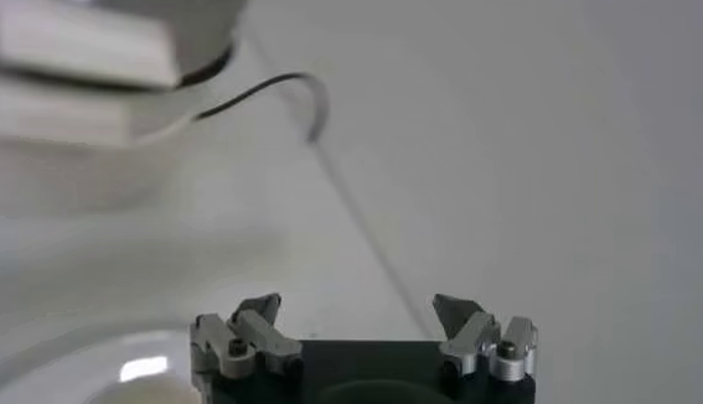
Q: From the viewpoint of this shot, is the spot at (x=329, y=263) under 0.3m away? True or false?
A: false
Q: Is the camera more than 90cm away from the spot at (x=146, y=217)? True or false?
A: false
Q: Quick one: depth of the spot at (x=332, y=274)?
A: 45.5cm
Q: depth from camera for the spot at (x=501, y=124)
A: 42.7cm
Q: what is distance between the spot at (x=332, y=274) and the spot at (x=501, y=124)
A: 23.8cm
